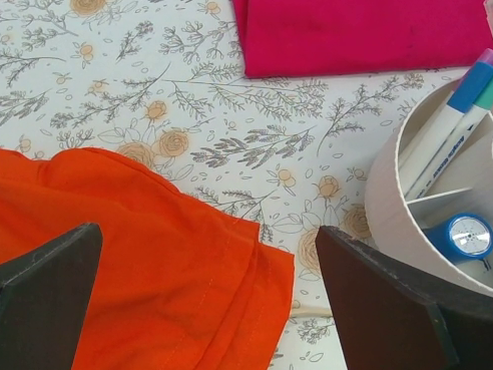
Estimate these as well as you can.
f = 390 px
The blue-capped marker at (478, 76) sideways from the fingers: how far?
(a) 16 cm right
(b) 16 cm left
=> (a) 16 cm right
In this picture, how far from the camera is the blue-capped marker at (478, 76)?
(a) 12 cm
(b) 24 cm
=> (b) 24 cm
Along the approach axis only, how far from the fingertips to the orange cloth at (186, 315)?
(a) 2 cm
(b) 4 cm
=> (a) 2 cm
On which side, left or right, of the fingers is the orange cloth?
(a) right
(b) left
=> (b) left
